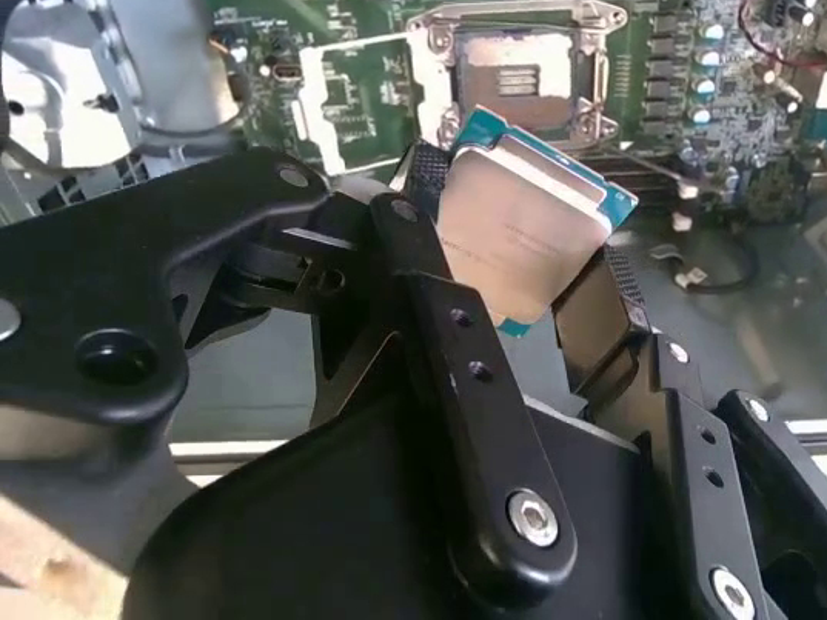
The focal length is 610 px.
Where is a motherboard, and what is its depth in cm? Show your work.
Position in the image: (381, 8)
Edge pixels: (213, 39), (816, 39)
Size in the image = 816 - 213 = 603 px
Actual size ≈ 28.3 cm
Depth = focal length * actual size / size in the image = 610 * 28.3 / 603 = 28.6 cm
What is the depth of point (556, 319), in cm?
15.5
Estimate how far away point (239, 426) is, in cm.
23.6
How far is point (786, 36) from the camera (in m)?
0.288
